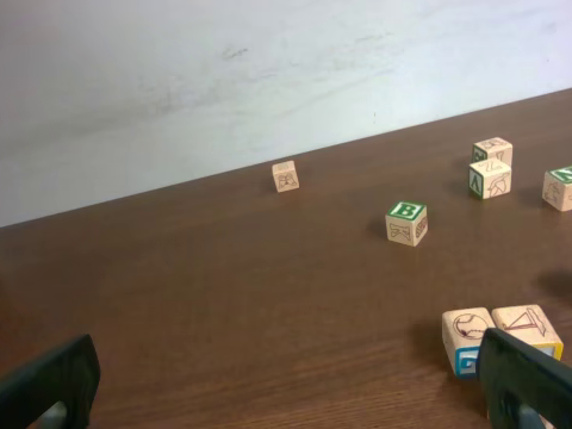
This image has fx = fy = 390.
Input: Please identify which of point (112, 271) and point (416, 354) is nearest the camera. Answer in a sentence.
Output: Point (416, 354) is closest.
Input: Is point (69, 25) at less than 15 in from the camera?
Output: no
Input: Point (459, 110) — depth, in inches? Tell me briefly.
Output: About 23.7 in from the camera.
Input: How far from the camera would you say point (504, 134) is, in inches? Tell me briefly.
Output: Approximately 20.5 in.
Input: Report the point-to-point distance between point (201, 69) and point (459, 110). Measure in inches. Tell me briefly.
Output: Somewhere around 15.6 in.
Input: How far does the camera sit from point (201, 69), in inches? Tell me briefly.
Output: Close to 21.8 in.
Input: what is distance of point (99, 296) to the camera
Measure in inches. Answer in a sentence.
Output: Its depth is about 16.9 in.
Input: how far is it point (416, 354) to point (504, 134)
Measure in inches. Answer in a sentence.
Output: My estimate is 15.1 in.
